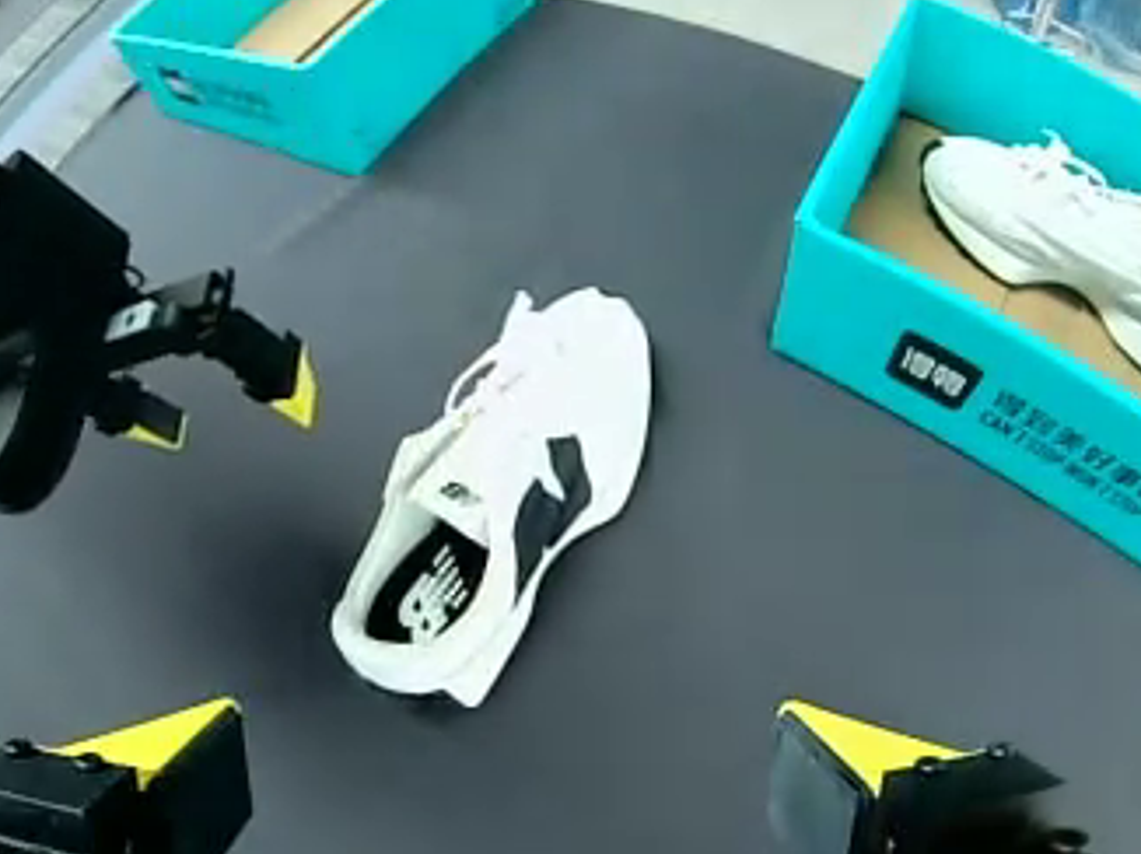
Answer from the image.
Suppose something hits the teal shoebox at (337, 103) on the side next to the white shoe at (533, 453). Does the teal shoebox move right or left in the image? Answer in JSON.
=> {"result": "left"}
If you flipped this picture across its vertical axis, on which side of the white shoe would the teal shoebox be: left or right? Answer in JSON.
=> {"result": "right"}
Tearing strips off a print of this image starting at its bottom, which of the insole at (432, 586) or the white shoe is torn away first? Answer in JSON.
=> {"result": "the insole"}
